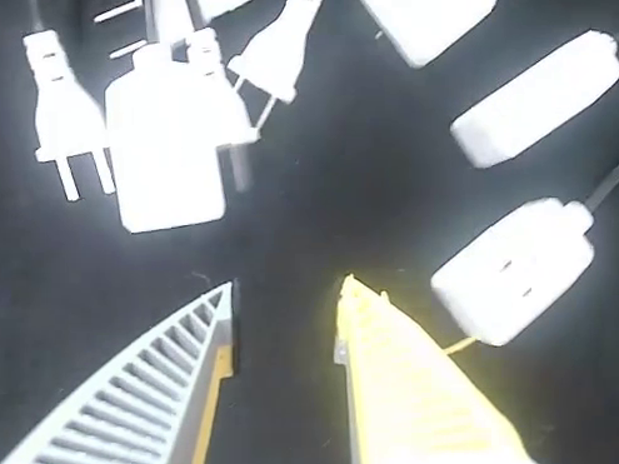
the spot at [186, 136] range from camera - 6.7 inches
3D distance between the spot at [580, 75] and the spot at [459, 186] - 2.1 inches
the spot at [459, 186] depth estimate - 8.2 inches
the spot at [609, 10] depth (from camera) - 8.5 inches
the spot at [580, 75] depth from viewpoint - 7.3 inches
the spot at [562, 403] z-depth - 8.4 inches
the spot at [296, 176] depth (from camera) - 7.9 inches
